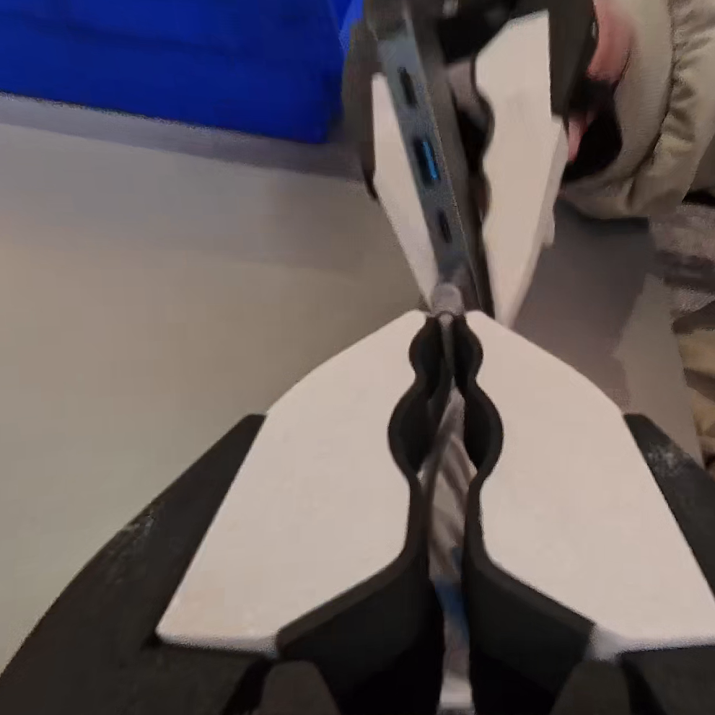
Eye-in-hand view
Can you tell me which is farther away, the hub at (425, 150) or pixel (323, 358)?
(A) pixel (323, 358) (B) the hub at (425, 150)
(A) pixel (323, 358)
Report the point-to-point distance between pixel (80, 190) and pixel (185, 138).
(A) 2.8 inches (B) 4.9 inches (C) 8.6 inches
(A) 2.8 inches
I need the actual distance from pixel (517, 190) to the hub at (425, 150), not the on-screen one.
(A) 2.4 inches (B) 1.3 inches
(B) 1.3 inches
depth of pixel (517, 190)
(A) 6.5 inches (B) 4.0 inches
(A) 6.5 inches
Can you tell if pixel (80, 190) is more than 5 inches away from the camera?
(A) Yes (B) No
(A) Yes
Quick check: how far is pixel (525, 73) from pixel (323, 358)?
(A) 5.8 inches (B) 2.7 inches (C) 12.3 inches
(A) 5.8 inches
